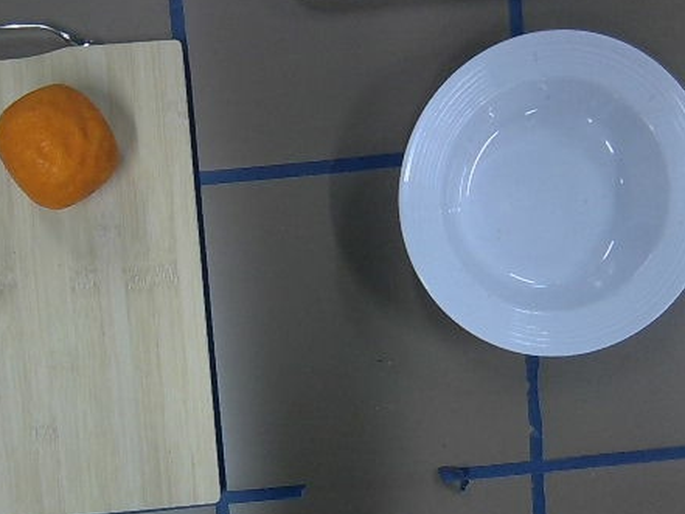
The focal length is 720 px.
Is the breadth of the orange smaller than 3 centimetres? Write 1 for yes and 0 for no.
=> 0
What's the z-distance of the round plate from the camera? Round it. Spell it out.
=> Fifty-two centimetres.
Tell me the distance from the viewpoint to the orange. Round it. Spell it out.
=> Forty-three centimetres.
